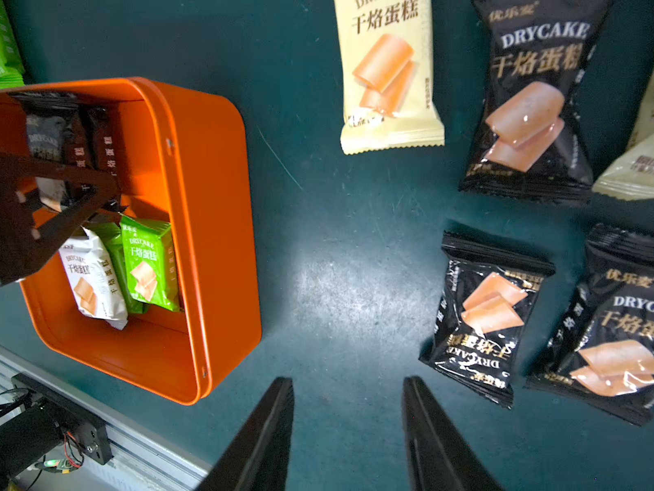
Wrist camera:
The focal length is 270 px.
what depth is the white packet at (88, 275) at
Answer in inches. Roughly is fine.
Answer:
About 9 in from the camera.
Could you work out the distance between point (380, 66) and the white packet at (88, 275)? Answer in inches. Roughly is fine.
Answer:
~11 in
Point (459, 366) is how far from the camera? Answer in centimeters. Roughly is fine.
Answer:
Somewhere near 16 cm.
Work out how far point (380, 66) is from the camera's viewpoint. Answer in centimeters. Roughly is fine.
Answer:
I'd estimate 13 cm.
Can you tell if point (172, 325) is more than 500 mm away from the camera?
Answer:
no
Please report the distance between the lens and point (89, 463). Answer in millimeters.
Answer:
Its depth is about 434 mm.
